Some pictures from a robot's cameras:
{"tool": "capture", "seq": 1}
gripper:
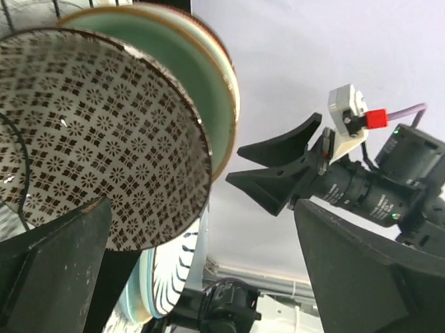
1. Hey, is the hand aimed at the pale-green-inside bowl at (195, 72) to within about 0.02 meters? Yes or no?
no
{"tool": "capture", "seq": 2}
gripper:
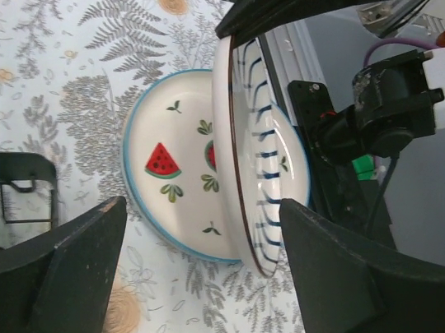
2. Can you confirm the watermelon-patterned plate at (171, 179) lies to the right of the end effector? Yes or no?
no
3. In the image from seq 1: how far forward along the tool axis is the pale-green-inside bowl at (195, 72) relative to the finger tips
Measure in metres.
0.058 meters
